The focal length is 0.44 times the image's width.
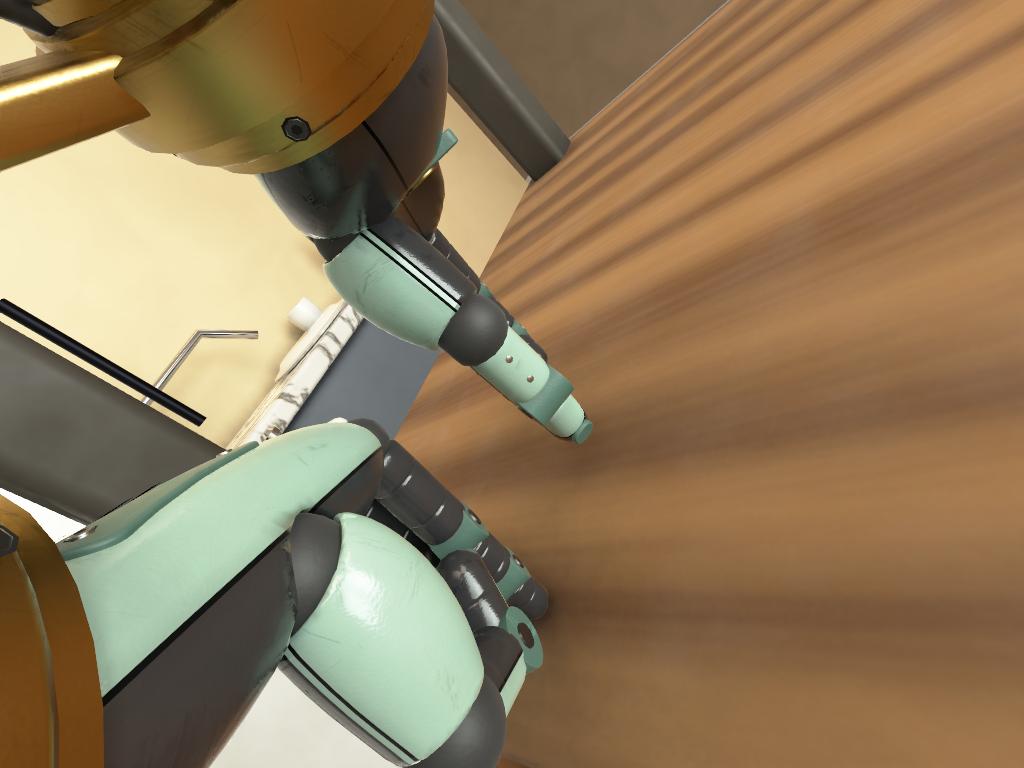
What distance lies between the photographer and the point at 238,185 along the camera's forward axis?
4.475ft

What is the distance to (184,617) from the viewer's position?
5.1 cm

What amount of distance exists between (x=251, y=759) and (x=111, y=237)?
1133mm

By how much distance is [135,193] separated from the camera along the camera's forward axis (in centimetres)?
117.9

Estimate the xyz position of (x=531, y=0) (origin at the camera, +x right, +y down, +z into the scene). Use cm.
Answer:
(17.3, -340.0, 422.4)

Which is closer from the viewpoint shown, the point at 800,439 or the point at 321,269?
the point at 800,439

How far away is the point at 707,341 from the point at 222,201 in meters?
1.521

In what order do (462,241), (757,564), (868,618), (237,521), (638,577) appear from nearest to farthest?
(237,521), (868,618), (757,564), (638,577), (462,241)

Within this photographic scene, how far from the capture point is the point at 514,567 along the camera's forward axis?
5.45 inches

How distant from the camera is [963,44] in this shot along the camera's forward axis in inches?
6.79

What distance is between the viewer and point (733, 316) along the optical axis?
171 millimetres

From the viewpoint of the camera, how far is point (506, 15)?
4.363 m

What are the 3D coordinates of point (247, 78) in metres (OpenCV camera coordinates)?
(-0.034, -0.039, 0.061)

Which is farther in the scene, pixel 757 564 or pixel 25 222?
pixel 25 222

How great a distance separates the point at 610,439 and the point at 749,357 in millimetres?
55

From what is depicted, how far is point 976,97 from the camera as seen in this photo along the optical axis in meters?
0.153

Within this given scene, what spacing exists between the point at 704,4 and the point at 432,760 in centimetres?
522.7

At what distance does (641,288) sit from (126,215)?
140.2 cm

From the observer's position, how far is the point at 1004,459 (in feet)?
0.299

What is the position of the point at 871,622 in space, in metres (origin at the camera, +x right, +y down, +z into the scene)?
(0.068, 0.045, 0.091)

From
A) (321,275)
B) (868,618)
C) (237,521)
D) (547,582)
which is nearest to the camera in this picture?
(237,521)

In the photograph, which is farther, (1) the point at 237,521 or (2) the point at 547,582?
(2) the point at 547,582

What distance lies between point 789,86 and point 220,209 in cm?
145.6
